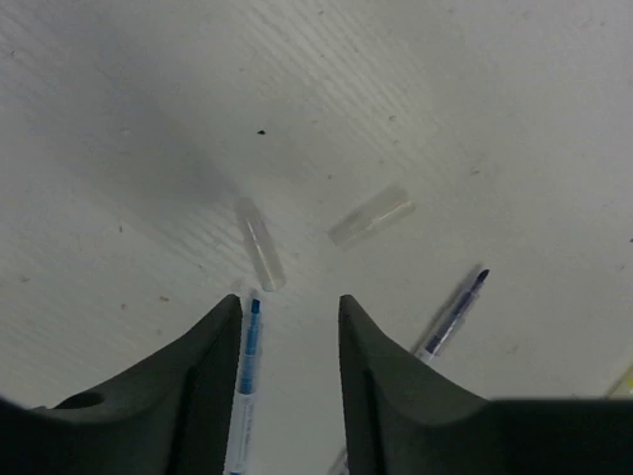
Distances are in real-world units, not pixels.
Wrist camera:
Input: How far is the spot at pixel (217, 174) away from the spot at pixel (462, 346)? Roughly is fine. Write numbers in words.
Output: fourteen centimetres
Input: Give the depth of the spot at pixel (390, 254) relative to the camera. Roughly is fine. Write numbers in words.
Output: twenty-one centimetres
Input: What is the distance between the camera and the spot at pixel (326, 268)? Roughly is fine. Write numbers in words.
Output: twenty centimetres
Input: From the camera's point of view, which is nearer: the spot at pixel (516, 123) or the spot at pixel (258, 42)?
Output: the spot at pixel (258, 42)
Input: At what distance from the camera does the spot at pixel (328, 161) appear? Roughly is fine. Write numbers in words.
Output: nineteen centimetres
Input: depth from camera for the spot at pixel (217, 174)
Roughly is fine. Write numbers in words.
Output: eighteen centimetres
